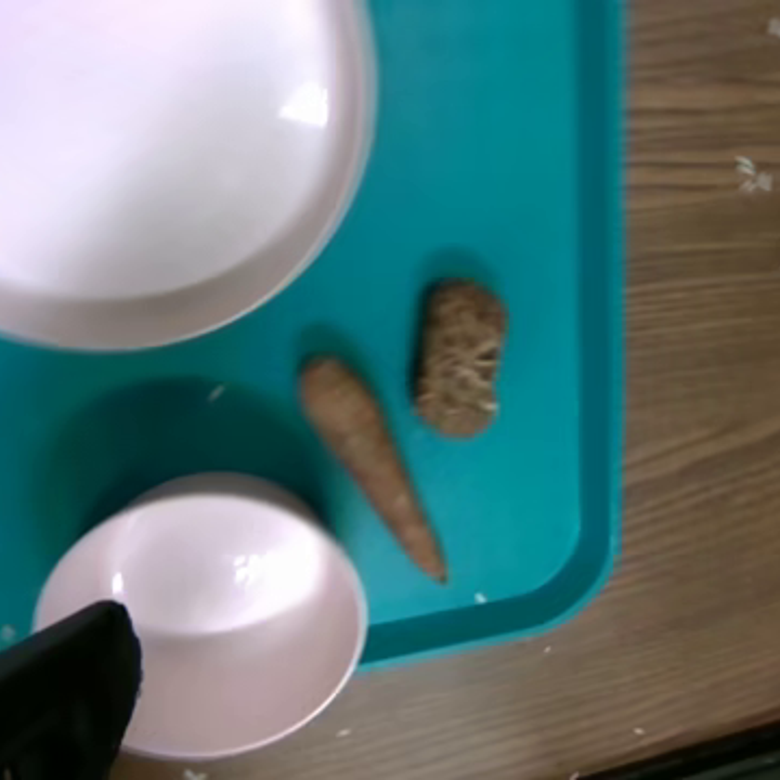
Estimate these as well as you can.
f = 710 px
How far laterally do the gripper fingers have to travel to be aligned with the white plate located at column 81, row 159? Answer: 0.141 meters to the left.
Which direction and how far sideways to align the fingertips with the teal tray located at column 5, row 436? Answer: 0.185 meters to the left.
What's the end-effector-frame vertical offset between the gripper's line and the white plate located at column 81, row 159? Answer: 0.037 meters up.
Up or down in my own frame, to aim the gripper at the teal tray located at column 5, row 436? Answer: Down.
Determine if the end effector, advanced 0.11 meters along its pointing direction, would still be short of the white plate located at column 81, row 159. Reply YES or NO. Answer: YES.
